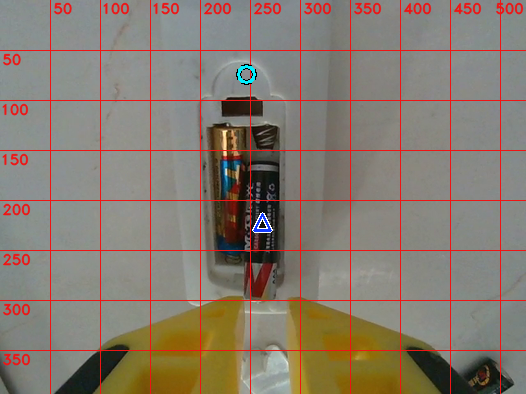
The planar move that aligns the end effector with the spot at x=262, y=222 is 1 mm to the left and 22 mm up.
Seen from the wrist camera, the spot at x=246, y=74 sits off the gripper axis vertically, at 63 mm up.
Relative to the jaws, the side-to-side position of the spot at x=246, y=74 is 6 mm to the left.
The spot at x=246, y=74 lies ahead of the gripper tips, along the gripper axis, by 25 mm.
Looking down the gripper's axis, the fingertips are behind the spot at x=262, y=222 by 14 mm.
